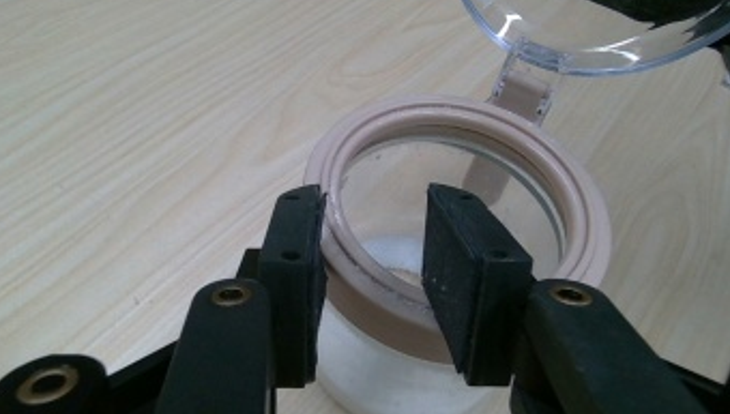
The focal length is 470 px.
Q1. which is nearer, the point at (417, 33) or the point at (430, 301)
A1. The point at (430, 301)

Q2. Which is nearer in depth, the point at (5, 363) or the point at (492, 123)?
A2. The point at (492, 123)

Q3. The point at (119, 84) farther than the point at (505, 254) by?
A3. 19.2 centimetres

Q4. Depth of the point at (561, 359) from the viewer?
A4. 6.4 centimetres

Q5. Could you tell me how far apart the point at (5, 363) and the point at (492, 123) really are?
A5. 19.7 centimetres

